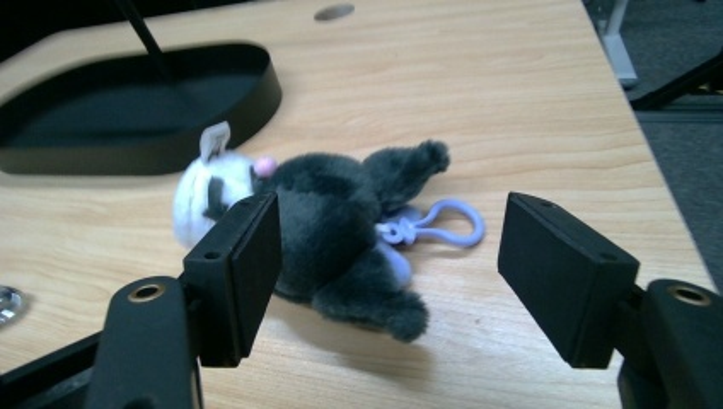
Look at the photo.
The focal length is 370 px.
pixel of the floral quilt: floral quilt not visible
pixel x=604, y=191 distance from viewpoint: 18.2 centimetres
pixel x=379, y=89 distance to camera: 29.4 centimetres
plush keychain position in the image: x=329, y=225
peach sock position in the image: no peach sock visible
